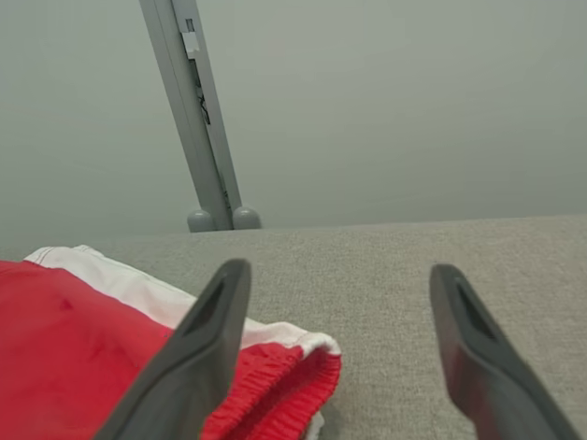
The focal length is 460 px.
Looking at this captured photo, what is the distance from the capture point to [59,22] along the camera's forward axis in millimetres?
595

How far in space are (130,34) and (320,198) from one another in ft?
1.028

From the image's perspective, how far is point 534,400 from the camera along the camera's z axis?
0.066 metres

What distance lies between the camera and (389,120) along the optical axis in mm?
587

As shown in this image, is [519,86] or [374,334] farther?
[519,86]

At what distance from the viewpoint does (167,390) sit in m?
0.073

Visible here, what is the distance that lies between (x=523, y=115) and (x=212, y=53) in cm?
39.4

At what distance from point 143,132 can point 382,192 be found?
33.7 centimetres

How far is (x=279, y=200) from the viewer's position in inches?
26.64

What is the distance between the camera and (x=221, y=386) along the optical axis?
3.37 inches

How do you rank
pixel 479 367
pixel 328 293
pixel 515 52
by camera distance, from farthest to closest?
pixel 515 52
pixel 328 293
pixel 479 367

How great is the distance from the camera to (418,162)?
0.608 metres

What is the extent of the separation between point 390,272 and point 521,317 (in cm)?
8.9

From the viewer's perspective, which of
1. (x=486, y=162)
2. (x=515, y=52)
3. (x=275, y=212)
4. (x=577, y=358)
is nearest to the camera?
(x=577, y=358)

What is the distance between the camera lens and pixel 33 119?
2.184 ft

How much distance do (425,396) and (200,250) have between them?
0.222 m

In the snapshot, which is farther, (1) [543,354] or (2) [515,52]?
(2) [515,52]

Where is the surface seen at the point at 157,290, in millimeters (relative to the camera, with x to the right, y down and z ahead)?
(-80, 42, 279)

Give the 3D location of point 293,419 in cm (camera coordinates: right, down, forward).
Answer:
(0.0, 7.3, 16.3)

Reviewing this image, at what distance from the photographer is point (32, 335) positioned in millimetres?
269

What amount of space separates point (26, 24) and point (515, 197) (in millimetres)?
664

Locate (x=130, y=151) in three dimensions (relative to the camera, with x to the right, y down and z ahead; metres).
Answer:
(-0.225, -0.094, 0.669)

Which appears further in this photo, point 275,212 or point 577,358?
point 275,212
